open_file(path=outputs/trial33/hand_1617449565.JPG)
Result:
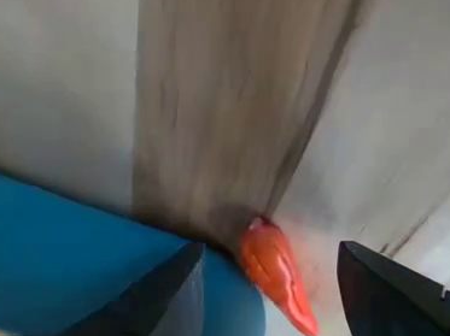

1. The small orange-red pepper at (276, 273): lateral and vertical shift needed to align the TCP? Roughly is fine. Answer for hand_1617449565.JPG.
0.00 m to the left, 0.01 m down.
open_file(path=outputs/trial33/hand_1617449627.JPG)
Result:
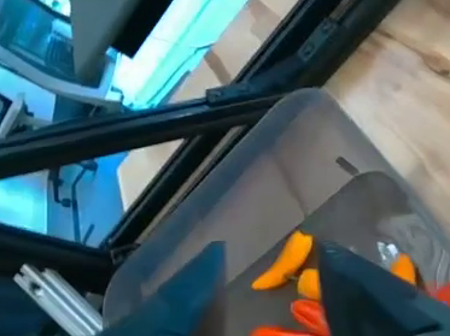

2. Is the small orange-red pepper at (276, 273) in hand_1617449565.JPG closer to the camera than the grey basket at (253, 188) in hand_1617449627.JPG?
Yes.
